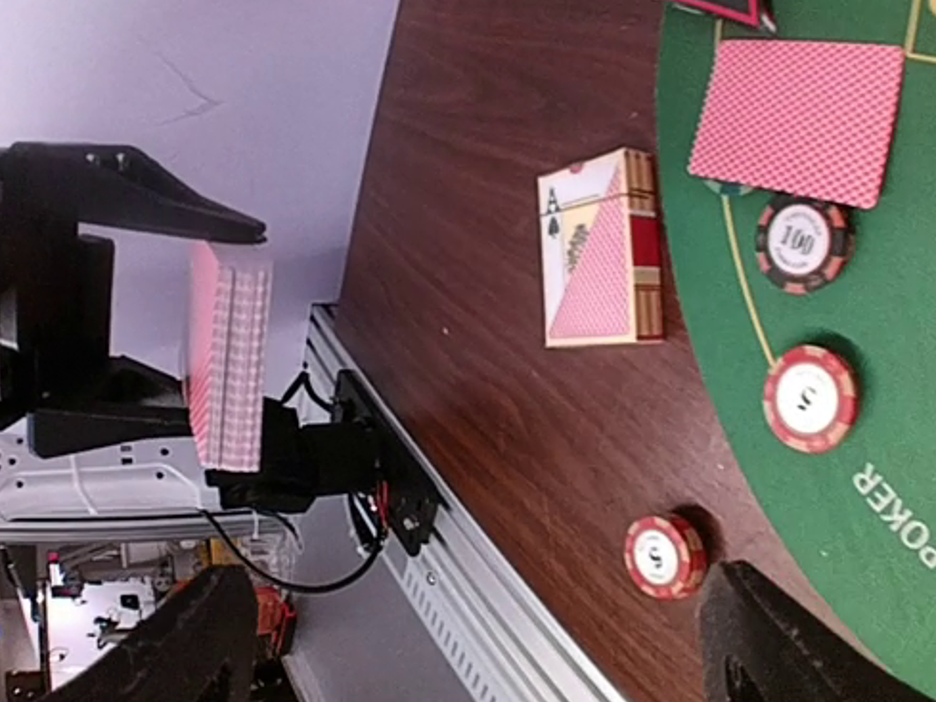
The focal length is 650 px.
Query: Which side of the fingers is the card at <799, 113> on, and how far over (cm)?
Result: 12.7 cm to the right
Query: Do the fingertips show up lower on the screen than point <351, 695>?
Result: no
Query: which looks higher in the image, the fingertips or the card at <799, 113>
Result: the card at <799, 113>
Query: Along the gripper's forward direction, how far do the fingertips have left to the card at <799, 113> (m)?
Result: 0.168 m
